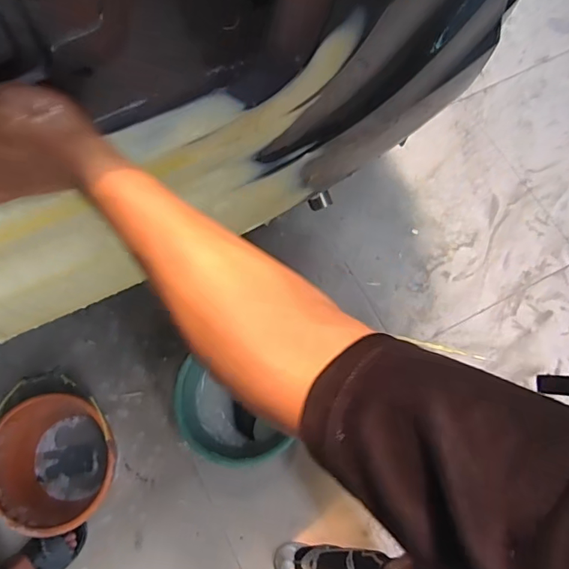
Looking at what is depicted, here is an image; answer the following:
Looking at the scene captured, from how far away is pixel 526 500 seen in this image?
169mm

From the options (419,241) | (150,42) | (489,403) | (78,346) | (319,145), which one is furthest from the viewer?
(419,241)

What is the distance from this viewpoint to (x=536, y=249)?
54.52 inches

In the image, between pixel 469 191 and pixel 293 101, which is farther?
pixel 469 191

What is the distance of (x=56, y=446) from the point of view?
114.7 cm

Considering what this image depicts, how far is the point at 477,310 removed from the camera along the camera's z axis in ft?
4.353

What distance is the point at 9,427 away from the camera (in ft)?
3.272

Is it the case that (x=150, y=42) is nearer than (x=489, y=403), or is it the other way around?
(x=489, y=403)

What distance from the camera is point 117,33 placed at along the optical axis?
14.21 inches

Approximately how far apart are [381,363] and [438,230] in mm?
1209

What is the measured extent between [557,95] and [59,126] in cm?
166.0

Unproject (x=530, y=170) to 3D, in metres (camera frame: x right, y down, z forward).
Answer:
(0.730, -0.340, 1.478)

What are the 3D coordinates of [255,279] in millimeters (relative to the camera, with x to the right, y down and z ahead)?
(-18, -3, 291)

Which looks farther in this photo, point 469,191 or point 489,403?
point 469,191

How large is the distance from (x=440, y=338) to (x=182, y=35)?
1.092 metres

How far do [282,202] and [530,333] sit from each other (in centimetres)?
95.5

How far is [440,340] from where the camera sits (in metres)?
1.293

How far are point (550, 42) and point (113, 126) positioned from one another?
1688mm

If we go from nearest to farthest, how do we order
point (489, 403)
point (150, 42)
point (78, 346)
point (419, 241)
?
point (489, 403) < point (150, 42) < point (78, 346) < point (419, 241)

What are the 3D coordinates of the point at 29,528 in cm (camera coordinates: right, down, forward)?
(-51.9, 49.4, 93.3)

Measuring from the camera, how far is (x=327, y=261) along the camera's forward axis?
1344 mm

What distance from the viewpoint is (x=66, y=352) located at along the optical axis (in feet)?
4.068

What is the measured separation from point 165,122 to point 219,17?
0.324 ft
